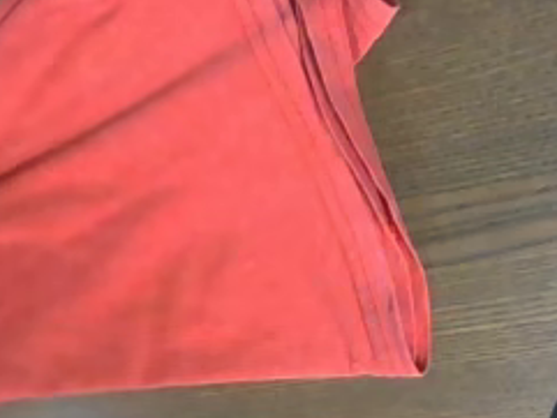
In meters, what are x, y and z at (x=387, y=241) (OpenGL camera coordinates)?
(0.041, -0.012, -0.302)

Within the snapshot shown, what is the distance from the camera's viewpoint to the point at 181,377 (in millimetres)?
336

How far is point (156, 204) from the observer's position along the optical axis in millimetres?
320

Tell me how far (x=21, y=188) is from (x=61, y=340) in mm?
72

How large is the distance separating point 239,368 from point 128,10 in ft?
0.52

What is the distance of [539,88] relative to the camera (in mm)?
283

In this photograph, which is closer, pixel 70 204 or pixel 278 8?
pixel 278 8

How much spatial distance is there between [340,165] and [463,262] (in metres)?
0.06

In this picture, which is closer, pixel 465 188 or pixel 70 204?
pixel 465 188

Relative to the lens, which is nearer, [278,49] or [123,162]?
[278,49]

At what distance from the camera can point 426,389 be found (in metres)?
0.31

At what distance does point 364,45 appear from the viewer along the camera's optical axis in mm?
291

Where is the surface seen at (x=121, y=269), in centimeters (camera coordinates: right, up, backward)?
(-7.0, -2.6, -32.9)

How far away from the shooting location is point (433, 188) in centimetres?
29.9

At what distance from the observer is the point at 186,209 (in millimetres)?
318

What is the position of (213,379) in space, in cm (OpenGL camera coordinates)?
(-2.9, -7.4, -33.3)

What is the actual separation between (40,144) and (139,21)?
72 mm

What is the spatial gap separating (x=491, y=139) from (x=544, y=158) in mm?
20

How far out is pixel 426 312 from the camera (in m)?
0.31

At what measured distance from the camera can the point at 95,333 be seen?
0.34 meters
